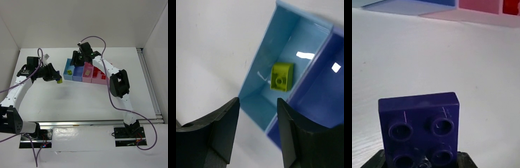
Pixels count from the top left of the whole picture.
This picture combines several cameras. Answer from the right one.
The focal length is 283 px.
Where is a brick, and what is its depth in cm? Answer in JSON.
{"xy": [419, 135], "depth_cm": 11.5}
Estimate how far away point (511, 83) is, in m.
0.500
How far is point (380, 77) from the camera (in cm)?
33.2
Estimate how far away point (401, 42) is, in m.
0.342
